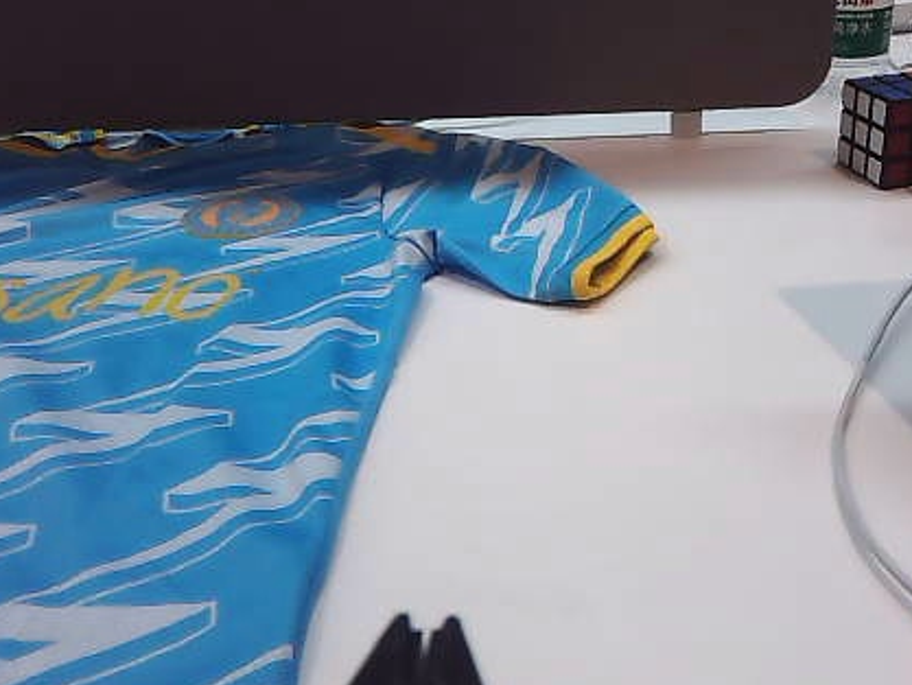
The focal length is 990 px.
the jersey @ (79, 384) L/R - Left
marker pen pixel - Not in the image
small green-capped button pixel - Not in the image
